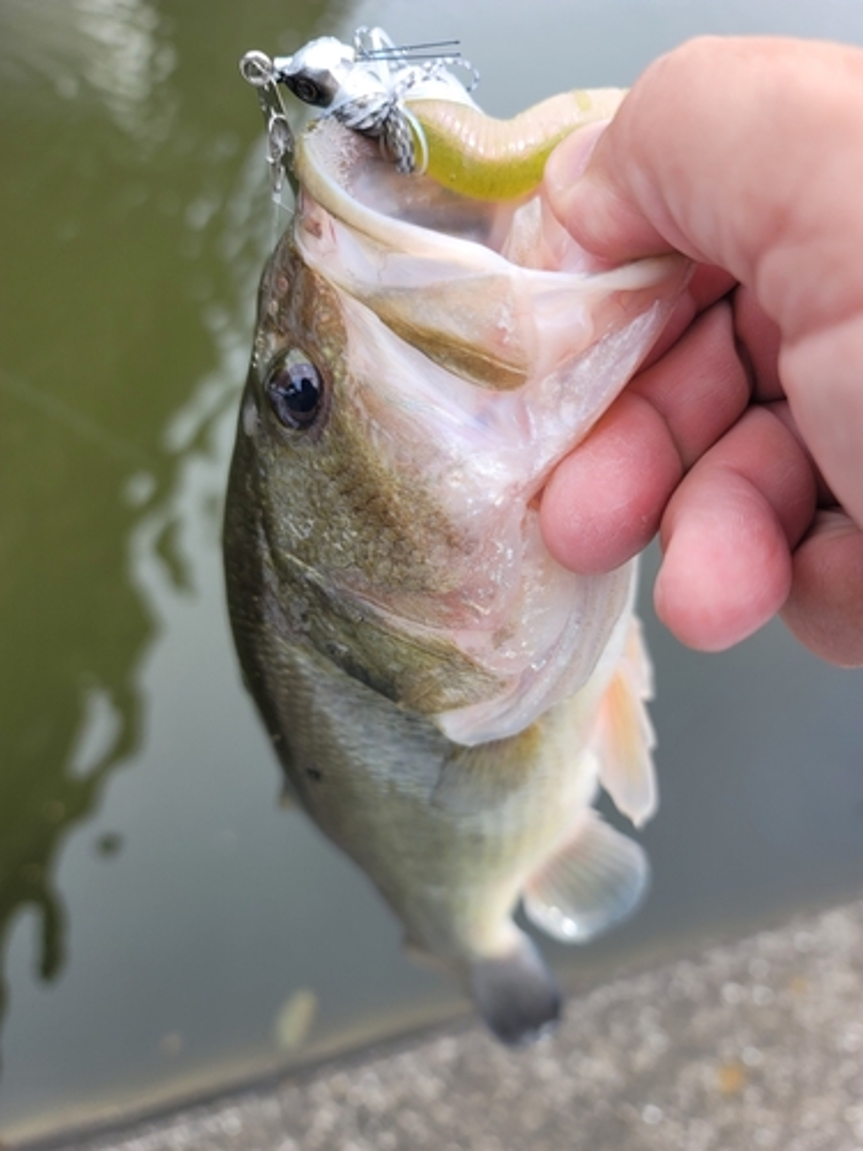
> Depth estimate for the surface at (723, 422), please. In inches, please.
11.0 inches
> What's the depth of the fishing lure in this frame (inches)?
9.7 inches
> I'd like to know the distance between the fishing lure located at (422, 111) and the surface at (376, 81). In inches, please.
0.5 inches
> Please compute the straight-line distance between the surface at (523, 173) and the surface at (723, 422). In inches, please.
2.9 inches
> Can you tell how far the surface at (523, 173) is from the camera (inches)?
9.8 inches
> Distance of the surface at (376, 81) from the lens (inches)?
9.8 inches
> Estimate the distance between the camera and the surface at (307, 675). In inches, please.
13.2 inches
